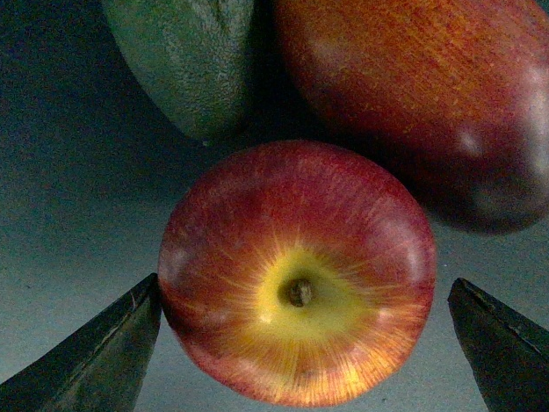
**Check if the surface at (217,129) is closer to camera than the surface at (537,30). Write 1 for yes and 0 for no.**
0

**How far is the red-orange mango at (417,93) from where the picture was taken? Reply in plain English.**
Close to 3.5in.

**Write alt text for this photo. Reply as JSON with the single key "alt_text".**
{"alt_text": "A red and yellow apple between two black gripper fingers, with a dark green object and a reddish fruit behind it."}

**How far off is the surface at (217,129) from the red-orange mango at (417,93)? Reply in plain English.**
Best guess: 2.4in.

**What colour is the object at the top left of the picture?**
dark green

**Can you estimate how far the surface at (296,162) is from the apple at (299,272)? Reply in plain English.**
I get 1.0in.

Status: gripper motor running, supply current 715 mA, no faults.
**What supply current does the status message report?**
The reported supply current is 715 mA.

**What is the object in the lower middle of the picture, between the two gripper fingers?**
an apple

